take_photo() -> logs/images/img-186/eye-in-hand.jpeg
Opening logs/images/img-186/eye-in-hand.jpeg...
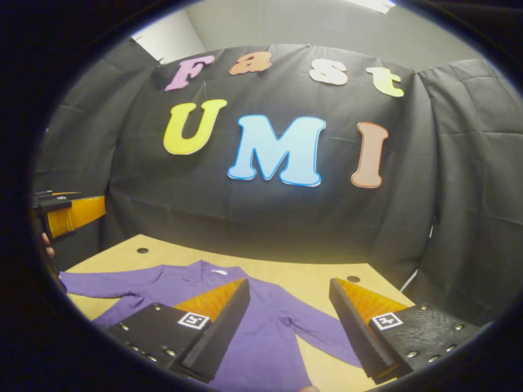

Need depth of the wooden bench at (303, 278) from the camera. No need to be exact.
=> approx. 0.50 m
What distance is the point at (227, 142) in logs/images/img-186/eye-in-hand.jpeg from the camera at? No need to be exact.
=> approx. 0.67 m
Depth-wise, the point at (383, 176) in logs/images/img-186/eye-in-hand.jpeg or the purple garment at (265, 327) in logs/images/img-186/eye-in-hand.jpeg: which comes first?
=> the purple garment at (265, 327) in logs/images/img-186/eye-in-hand.jpeg
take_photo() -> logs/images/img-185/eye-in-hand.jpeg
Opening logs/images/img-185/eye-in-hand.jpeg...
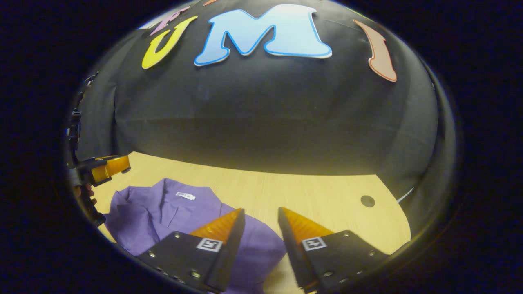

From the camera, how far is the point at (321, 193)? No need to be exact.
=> approx. 0.29 m
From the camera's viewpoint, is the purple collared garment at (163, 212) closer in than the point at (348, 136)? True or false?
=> true
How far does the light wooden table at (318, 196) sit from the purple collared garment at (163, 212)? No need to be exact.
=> approx. 0.38 m
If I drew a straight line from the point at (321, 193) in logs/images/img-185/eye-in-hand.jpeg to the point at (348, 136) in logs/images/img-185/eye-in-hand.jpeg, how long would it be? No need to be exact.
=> approx. 0.18 m
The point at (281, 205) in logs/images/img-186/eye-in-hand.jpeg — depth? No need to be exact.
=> approx. 0.64 m
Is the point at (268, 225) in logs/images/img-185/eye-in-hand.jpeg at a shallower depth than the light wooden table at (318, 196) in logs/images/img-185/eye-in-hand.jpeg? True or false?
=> true
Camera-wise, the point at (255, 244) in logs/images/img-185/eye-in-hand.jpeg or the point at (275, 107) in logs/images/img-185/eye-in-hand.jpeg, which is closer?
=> the point at (255, 244) in logs/images/img-185/eye-in-hand.jpeg
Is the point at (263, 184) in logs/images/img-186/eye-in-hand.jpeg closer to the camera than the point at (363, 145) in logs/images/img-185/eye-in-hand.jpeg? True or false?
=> false
